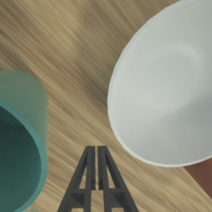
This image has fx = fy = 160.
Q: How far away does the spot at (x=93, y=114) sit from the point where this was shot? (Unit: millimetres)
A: approximately 171 mm
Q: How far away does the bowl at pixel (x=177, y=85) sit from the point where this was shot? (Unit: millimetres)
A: approximately 172 mm
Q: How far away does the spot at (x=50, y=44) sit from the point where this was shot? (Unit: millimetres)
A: approximately 140 mm
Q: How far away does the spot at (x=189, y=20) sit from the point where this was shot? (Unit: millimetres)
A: approximately 132 mm
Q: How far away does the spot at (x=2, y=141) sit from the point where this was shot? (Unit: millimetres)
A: approximately 134 mm
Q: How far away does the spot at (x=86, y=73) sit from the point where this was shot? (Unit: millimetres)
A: approximately 155 mm
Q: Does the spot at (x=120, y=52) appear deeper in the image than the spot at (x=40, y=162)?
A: yep
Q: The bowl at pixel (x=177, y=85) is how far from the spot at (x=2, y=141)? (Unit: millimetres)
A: approximately 173 mm
